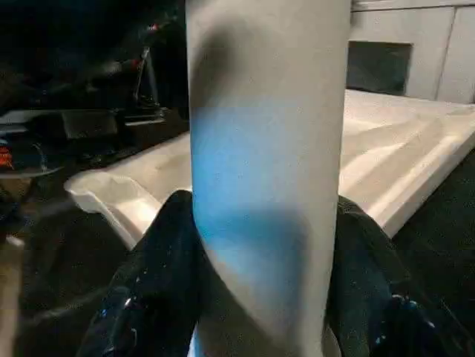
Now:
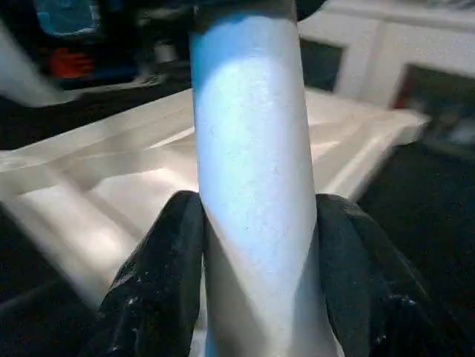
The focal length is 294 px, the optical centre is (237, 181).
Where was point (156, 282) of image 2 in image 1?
on the gripper
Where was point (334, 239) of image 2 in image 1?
on the gripper
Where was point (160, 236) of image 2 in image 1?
on the gripper
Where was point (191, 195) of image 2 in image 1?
on the gripper
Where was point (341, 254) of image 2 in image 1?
on the gripper
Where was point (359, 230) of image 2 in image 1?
on the gripper
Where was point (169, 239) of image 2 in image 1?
on the gripper
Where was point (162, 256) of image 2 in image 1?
on the gripper
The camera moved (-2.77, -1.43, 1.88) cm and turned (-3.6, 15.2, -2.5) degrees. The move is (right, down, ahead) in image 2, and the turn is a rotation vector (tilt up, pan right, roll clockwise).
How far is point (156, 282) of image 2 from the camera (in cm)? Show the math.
Same point in image 1: it moves with the camera, so can't triangulate
Depth ≈ 6.3 cm
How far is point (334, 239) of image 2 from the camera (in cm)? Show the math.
Same point in image 1: it moves with the camera, so can't triangulate
Depth ≈ 8.6 cm
